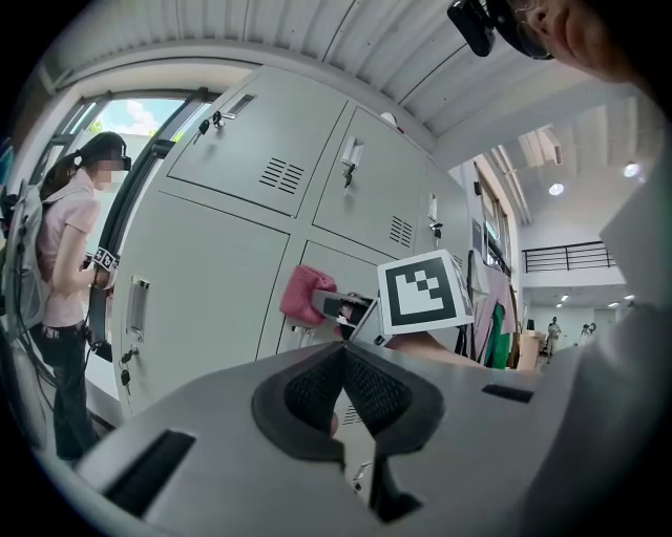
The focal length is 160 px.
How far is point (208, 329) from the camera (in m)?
0.20
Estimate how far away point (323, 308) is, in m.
0.19
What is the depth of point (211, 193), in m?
0.21
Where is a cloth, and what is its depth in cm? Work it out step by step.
Pixel: (295, 304)
Opposite edges: (298, 318), (318, 270)
Size in the image = √((318 - 298)² + (318 - 270)²) = 52 px
Real size ≈ 7.8 cm
Distance = focal length · real size / size in the image = 160 · 7.8 / 52 = 24.0 cm
